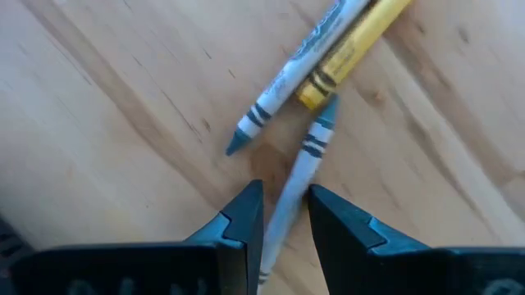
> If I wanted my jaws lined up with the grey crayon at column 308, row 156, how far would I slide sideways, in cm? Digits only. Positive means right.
0.5
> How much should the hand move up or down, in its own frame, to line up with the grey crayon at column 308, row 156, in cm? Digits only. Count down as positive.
-1.8
